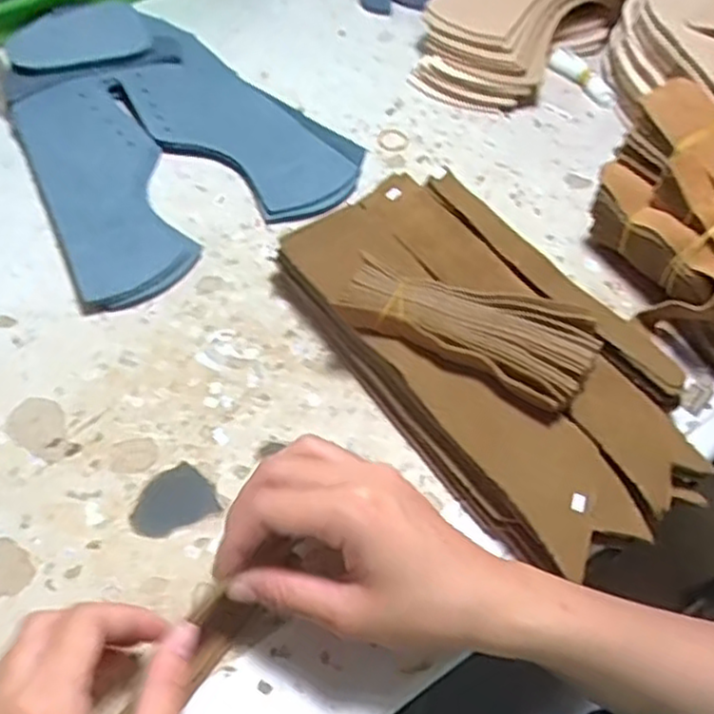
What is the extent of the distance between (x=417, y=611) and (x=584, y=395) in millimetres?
153

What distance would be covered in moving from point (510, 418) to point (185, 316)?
200 millimetres

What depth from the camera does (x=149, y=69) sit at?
1.731 ft

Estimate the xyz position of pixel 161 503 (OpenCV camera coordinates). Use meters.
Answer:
(-0.100, 0.075, 0.364)

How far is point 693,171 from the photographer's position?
15.91 inches

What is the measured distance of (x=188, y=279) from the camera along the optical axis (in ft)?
1.47

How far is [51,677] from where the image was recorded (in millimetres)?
248

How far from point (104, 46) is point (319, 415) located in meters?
0.33

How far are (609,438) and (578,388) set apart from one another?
3.0 centimetres

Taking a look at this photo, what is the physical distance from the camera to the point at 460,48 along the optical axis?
1.759 ft

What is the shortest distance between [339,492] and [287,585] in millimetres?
49

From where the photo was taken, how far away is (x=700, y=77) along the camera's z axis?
17.78 inches

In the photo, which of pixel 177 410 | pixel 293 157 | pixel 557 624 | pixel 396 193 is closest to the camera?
pixel 557 624

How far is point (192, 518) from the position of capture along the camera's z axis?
1.183 feet

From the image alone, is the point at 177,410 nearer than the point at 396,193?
Yes

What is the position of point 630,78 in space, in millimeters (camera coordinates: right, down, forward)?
(191, -194, 522)

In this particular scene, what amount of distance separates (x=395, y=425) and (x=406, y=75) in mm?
302

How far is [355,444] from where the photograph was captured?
391mm

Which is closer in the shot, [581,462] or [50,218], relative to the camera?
[581,462]

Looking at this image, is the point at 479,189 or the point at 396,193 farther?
the point at 479,189

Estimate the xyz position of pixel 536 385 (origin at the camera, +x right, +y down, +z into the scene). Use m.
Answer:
(0.089, 0.014, 0.360)

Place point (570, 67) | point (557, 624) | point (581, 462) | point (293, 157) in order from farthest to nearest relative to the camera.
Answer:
1. point (570, 67)
2. point (293, 157)
3. point (581, 462)
4. point (557, 624)

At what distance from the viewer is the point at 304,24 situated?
600mm
